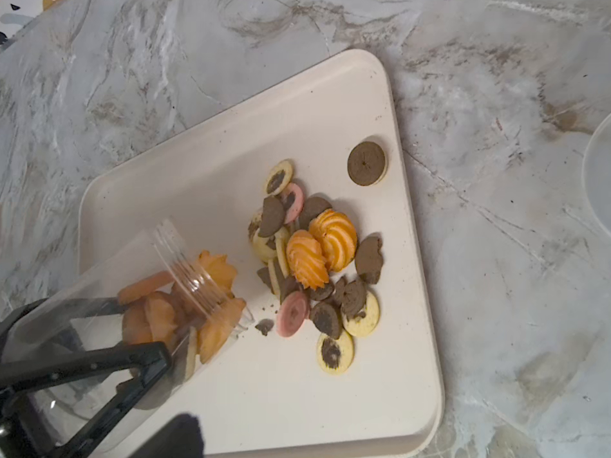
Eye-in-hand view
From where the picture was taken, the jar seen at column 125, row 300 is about 28.7 cm away.
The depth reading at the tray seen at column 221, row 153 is 42.0 cm.
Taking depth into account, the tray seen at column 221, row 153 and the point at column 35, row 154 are 34.4 cm apart.
